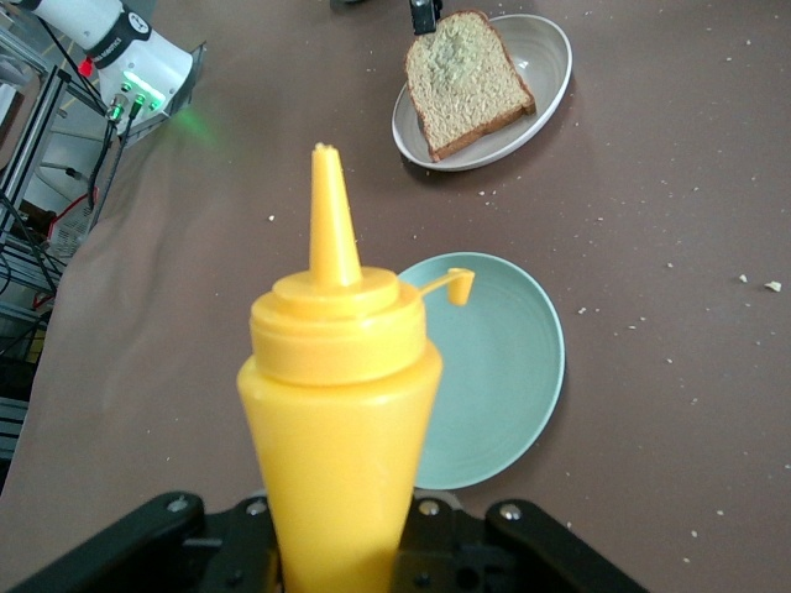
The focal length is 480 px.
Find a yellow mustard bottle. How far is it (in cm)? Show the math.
Pixel: (339, 379)
Endpoints: (253, 354), (431, 402)
Apparent span = √((431 - 253)² + (402 - 354)²) = 184 px
Actual span ≈ 3.5 cm
Depth = focal length · actual span / apparent span = 480 · 3.5 / 184 = 9.1 cm
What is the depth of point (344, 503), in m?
0.091
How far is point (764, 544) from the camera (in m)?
0.271
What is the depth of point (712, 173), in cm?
36.8
